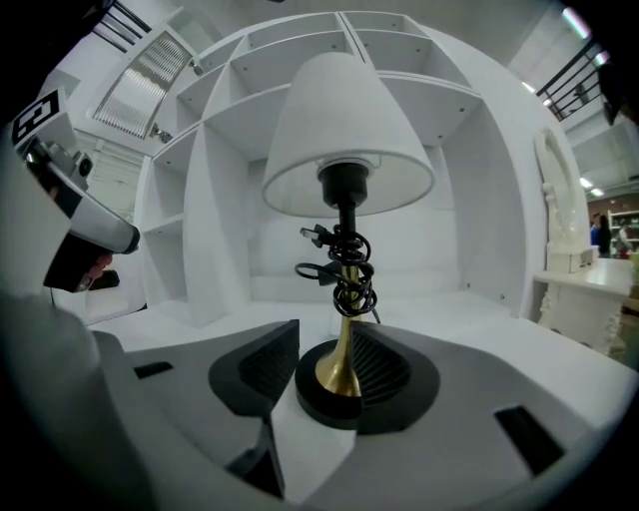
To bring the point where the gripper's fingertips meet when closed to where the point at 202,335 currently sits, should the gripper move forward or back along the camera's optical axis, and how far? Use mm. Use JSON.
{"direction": "forward", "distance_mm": 139}

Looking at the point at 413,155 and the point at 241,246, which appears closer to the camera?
the point at 413,155

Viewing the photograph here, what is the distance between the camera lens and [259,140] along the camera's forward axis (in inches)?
14.93

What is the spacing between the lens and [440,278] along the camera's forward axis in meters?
0.392

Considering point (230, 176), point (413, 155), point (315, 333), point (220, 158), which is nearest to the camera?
point (413, 155)

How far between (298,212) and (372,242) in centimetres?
32.4

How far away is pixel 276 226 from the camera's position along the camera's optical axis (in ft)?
1.634

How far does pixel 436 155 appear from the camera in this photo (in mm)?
392

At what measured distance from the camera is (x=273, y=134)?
36.3cm

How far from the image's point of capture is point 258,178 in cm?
49.4

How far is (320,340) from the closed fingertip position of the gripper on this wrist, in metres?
0.179

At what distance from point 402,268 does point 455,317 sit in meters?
0.207

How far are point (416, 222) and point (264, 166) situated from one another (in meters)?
0.558

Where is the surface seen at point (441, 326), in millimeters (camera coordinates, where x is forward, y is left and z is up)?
(227, -232, -144)

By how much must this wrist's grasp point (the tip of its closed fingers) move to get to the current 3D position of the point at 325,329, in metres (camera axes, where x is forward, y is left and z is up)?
(0.181, -0.017, -0.105)

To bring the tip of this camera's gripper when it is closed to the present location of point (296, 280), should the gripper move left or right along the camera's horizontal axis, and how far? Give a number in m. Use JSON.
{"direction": "left", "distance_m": 0.073}

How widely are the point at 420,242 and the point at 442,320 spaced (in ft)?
0.819

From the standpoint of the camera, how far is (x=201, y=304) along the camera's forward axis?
0.283m

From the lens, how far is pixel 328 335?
0.262m

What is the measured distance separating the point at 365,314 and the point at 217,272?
14.92 inches

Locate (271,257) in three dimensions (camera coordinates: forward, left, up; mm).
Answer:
(502, 172, -19)

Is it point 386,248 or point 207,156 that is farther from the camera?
point 386,248

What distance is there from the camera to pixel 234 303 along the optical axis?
1.288 feet

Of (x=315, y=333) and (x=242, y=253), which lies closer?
(x=315, y=333)

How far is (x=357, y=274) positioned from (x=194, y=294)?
348 mm

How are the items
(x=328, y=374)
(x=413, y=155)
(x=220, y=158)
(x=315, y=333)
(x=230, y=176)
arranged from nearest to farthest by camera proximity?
(x=413, y=155), (x=328, y=374), (x=315, y=333), (x=220, y=158), (x=230, y=176)

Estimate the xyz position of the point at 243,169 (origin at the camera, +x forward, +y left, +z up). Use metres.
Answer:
(0.444, 0.268, 0.285)
